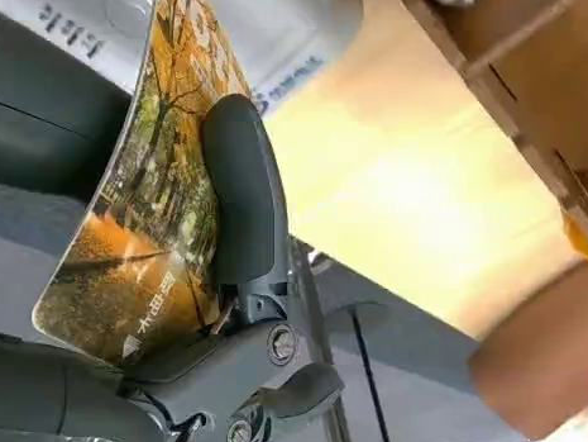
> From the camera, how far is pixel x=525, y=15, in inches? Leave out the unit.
5.6
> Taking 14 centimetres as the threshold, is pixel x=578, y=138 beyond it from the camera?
yes
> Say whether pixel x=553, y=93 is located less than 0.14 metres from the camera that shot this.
no
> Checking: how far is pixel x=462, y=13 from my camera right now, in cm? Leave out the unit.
15.9
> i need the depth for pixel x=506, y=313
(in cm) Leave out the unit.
53.8
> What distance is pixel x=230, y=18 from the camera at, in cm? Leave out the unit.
19.7
